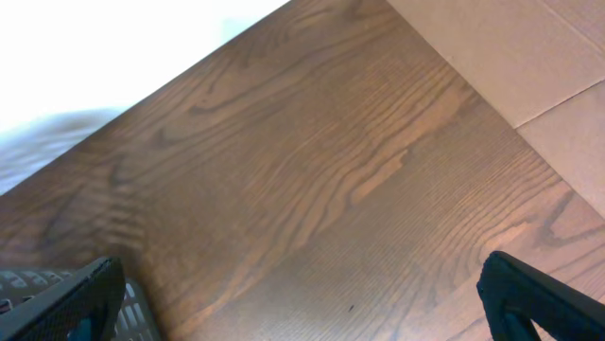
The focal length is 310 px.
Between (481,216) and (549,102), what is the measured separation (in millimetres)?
196

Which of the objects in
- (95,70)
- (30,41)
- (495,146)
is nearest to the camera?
(30,41)

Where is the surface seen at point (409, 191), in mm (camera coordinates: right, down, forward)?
(166, 34, 464)

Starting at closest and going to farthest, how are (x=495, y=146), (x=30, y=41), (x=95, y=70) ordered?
(x=30, y=41)
(x=95, y=70)
(x=495, y=146)

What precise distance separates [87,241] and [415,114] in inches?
21.70

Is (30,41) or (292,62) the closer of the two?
(30,41)

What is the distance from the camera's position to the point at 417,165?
1.548ft

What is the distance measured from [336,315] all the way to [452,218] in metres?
0.221

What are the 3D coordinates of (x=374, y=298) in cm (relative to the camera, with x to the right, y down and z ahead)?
(10.6, 18.4, 43.4)

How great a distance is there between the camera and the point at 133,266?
459 mm

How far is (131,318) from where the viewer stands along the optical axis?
0.392 meters

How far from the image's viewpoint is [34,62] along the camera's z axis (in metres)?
0.359

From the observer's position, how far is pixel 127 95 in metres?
0.489

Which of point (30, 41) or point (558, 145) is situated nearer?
point (30, 41)

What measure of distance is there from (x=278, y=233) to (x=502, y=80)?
0.415 meters

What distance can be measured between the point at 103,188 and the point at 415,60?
550 mm

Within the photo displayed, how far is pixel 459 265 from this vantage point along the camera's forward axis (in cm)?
43.8

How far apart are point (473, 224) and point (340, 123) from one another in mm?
248

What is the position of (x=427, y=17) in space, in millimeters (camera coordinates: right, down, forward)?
(208, -247, 496)

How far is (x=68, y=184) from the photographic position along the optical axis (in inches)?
19.36

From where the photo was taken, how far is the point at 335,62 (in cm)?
51.5

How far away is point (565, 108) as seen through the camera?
17.63 inches

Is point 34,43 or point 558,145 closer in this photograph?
point 34,43
